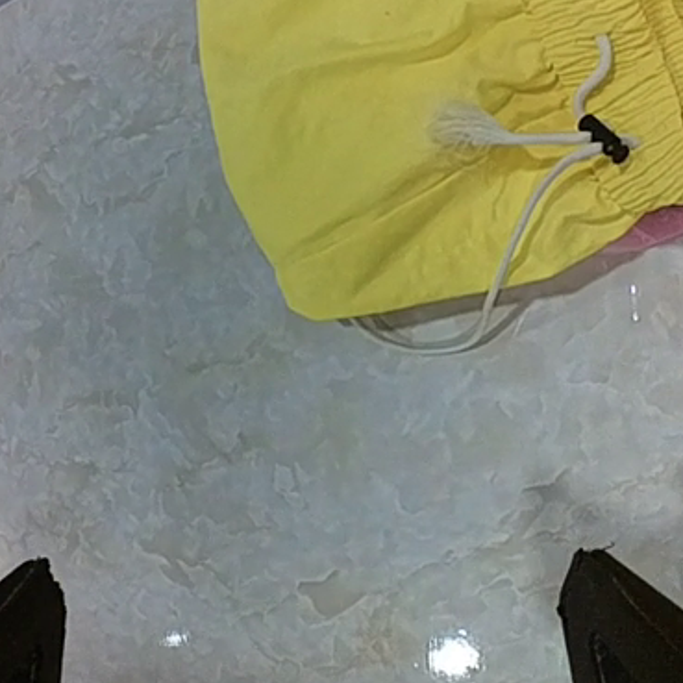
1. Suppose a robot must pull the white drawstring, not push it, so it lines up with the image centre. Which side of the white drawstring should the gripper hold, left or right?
left
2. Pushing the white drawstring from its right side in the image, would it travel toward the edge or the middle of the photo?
the middle
